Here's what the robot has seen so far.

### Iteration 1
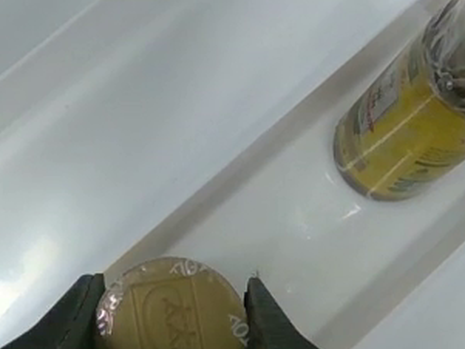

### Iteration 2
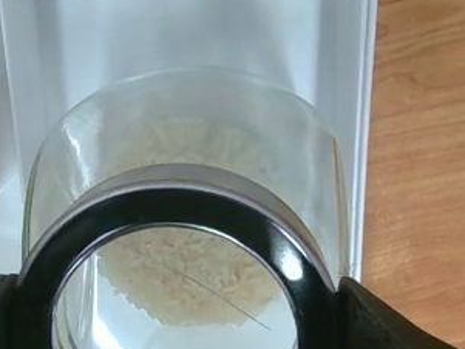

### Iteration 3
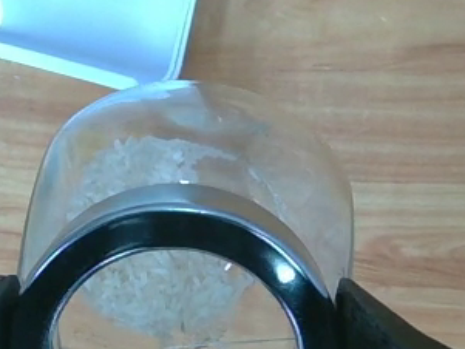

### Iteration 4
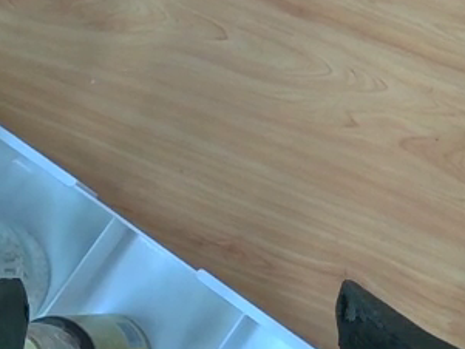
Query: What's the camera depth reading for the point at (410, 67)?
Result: about 37.8 cm
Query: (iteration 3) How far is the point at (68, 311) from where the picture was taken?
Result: about 13.2 cm
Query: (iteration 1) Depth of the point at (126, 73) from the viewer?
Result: about 28.5 cm
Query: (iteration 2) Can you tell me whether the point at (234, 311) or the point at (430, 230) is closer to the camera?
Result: the point at (234, 311)
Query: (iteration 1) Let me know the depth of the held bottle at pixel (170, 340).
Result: about 11.6 cm
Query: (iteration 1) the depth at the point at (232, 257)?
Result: about 27.1 cm
